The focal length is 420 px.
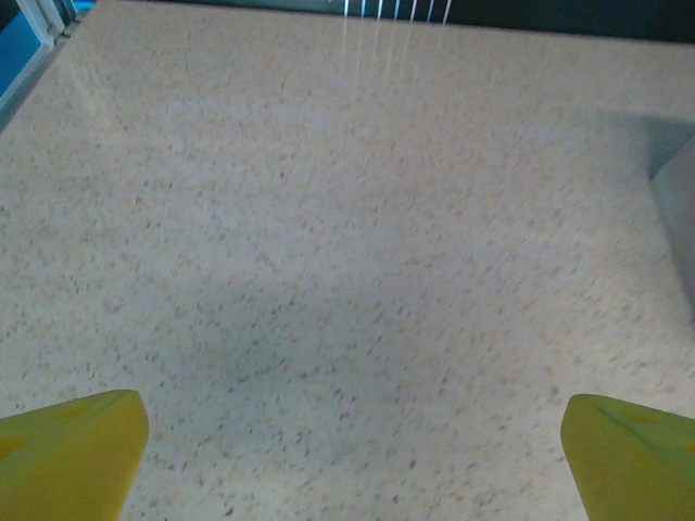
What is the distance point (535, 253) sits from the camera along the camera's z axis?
0.30 metres

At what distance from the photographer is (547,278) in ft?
0.94

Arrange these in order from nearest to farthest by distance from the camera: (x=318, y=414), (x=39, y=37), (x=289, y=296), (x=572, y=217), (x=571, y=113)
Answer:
(x=318, y=414)
(x=289, y=296)
(x=572, y=217)
(x=571, y=113)
(x=39, y=37)

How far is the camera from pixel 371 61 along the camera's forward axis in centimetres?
41.7

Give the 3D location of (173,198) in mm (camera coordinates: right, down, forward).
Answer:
(-125, -45, 303)

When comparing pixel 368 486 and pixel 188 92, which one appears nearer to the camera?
pixel 368 486

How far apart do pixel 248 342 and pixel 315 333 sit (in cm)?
3.9

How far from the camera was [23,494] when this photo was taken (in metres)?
0.06

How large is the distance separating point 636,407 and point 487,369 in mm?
170

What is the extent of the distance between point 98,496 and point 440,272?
0.23 m

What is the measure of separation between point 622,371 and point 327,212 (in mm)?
213

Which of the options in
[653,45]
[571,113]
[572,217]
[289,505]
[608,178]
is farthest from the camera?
[653,45]

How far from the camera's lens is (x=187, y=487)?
20.3 cm

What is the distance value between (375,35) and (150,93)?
23.6cm

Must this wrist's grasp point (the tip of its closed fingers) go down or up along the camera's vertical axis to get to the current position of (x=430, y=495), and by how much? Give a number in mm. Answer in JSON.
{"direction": "down", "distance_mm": 82}

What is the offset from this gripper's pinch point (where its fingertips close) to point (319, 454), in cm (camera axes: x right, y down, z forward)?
(-1.5, 6.5, 12.2)

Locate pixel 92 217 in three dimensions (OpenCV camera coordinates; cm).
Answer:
(-17.6, -2.9, 28.9)

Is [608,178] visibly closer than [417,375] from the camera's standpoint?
No

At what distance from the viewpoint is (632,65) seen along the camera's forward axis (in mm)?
446

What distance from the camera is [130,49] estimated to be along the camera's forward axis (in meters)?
0.40

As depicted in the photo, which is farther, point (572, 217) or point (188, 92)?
point (188, 92)

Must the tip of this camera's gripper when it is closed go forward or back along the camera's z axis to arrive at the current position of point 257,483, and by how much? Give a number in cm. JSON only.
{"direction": "forward", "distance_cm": 11.3}

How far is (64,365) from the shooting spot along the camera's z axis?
232 mm

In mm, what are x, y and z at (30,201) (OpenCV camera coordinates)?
(-222, -41, 293)

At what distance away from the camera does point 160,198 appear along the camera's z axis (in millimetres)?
302

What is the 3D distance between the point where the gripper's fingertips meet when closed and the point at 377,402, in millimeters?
146

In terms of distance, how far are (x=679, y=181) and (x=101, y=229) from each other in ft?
1.36
